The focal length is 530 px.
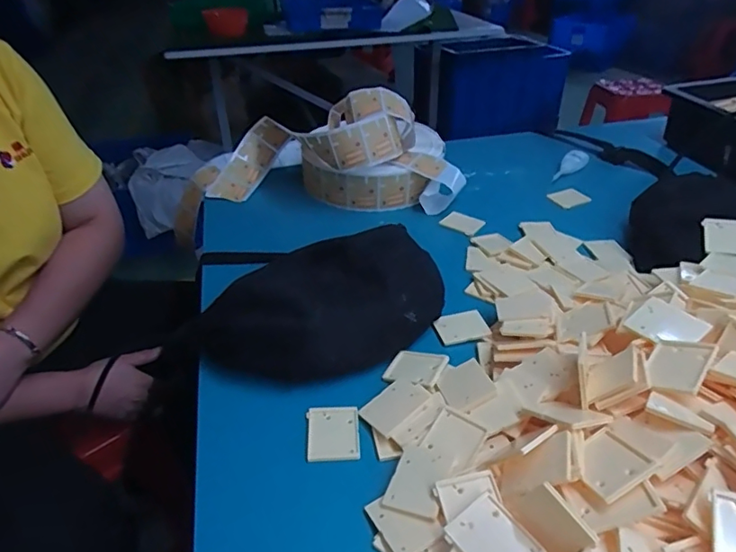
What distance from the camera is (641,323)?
0.434 m

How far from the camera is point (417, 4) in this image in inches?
90.12

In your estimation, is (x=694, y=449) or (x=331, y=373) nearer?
(x=694, y=449)

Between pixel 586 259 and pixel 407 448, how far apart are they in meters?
0.362

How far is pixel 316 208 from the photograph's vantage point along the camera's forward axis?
0.765m

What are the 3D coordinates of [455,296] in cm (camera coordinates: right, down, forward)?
(9.7, 2.2, 57.8)

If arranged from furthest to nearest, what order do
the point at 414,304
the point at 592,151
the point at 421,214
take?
the point at 592,151
the point at 421,214
the point at 414,304

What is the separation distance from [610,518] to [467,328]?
0.243 meters

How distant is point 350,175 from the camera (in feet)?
2.364

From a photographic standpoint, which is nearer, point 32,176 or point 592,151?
point 32,176

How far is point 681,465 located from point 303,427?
27.1 centimetres

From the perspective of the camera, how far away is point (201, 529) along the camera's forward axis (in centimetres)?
36.3

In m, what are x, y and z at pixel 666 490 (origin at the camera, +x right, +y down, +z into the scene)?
(0.188, 0.135, 0.332)

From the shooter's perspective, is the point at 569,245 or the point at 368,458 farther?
the point at 569,245

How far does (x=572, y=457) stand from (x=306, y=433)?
0.202m

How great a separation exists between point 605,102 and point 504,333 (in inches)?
81.70

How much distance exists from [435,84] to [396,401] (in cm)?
223.3

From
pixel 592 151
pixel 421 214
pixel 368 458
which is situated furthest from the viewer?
pixel 592 151

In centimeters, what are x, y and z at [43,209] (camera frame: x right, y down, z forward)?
(-38.2, -7.9, 61.9)

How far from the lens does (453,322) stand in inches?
21.40

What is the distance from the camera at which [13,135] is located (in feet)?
1.899

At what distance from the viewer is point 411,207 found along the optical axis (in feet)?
2.474

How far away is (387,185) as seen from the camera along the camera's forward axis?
2.400 feet
